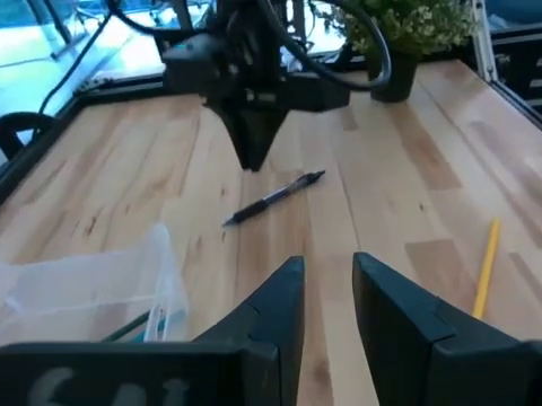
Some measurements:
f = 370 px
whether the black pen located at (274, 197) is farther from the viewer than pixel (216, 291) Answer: yep
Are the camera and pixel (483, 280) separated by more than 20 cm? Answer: yep
